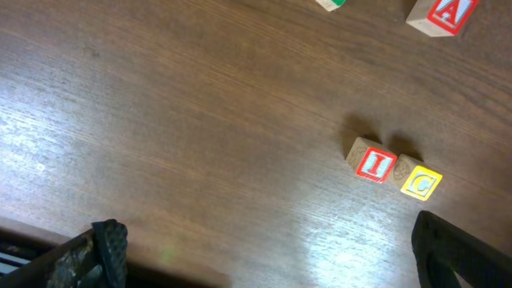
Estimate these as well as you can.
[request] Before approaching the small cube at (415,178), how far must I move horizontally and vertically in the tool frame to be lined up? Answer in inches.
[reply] right 5.7in and down 3.0in
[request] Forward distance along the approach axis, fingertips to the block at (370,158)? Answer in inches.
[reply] around 5.7in
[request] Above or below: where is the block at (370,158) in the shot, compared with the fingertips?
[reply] above
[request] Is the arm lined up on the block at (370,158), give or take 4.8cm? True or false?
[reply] false
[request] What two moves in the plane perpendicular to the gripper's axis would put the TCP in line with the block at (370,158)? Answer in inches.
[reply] right 3.9in and down 2.2in
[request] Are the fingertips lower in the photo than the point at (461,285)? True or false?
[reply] false
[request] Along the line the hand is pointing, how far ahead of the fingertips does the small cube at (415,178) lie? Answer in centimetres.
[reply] around 14.2cm
